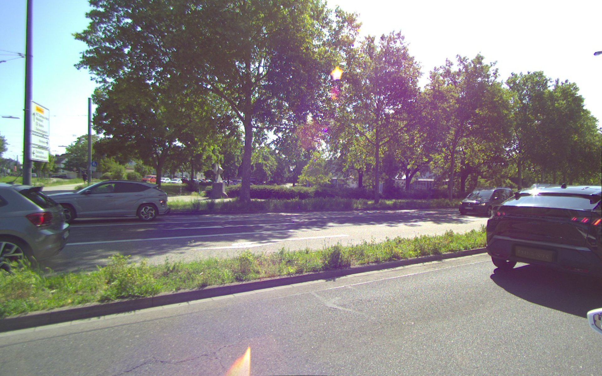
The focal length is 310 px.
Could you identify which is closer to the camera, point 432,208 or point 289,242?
point 289,242

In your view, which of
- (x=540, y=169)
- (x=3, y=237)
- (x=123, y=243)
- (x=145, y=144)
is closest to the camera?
(x=3, y=237)

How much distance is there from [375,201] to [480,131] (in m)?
11.6

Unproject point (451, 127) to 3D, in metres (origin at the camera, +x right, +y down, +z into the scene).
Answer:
(17.54, -7.08, 36.45)

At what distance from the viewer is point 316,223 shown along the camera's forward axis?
1192 cm

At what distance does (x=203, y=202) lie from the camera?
61.6 ft

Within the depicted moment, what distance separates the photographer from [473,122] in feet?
93.4

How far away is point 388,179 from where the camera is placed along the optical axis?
38.3 meters

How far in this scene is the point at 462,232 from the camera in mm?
9508

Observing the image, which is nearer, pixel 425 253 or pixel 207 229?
pixel 425 253

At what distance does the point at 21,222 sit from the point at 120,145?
29.9 m

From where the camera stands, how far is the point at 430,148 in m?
30.0

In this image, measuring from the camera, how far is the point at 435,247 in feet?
23.0

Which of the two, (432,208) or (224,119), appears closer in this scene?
(224,119)

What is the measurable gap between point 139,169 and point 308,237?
67217 millimetres

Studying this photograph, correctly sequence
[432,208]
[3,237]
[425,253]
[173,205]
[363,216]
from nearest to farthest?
[3,237]
[425,253]
[173,205]
[363,216]
[432,208]

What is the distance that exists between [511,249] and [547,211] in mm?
757

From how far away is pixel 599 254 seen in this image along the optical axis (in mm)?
4269

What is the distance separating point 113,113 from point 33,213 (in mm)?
29770

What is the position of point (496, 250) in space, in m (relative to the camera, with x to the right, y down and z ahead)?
(3.14, 0.94, 5.01)

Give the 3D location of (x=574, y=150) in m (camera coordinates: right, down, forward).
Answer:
(43.21, -6.05, 49.19)

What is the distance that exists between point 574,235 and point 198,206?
609 inches

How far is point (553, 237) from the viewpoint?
14.3ft
